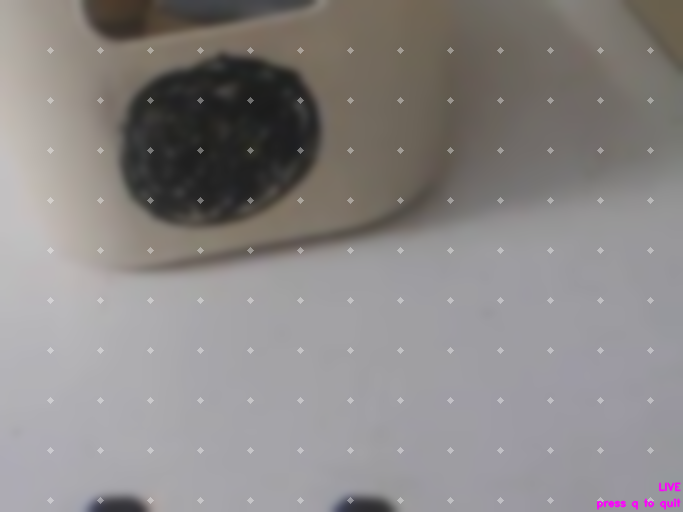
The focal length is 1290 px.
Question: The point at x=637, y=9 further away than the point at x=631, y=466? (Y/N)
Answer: Y

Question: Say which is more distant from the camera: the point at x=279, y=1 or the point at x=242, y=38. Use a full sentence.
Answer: Of the point at x=279, y=1 and the point at x=242, y=38, the more remote from the camera is the point at x=279, y=1.

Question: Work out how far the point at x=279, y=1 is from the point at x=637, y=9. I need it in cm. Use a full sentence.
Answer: The point at x=637, y=9 lies at a distance from the point at x=279, y=1 of about 18.7 centimeters.

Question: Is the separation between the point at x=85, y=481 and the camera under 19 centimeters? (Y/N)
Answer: N

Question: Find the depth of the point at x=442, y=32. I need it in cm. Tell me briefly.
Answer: The point at x=442, y=32 is at a depth of 45.0 centimeters.

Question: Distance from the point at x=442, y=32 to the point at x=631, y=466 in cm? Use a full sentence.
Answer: The estimated distance from the point at x=442, y=32 to the point at x=631, y=466 is 16.4 centimeters.

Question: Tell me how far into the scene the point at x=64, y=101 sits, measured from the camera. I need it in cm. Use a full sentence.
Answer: The camera is separated from the point at x=64, y=101 by 41.0 centimeters.

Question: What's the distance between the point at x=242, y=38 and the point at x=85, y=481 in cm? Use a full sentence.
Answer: The 3D distance between the point at x=242, y=38 and the point at x=85, y=481 comes to 14.7 centimeters.

